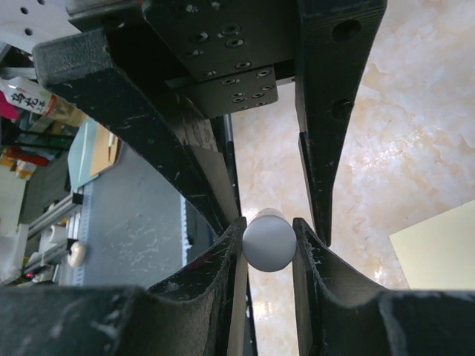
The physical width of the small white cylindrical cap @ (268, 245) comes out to 1.9 centimetres.
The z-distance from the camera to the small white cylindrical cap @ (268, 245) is 11.2 centimetres.
